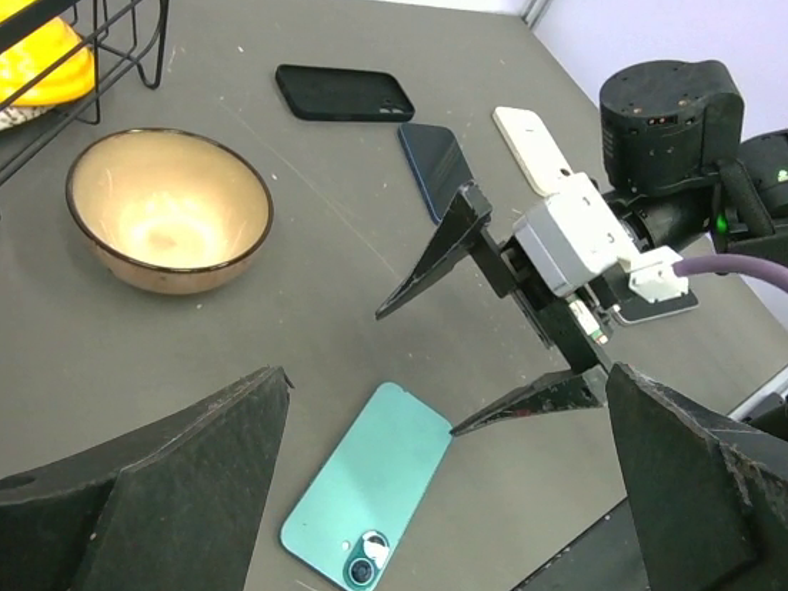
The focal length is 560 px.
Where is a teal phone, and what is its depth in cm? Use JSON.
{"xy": [346, 527], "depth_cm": 36.4}
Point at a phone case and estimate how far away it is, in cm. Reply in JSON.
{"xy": [321, 93], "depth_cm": 60.6}
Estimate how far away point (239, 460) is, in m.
0.12
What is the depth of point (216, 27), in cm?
60.0
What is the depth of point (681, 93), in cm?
28.2
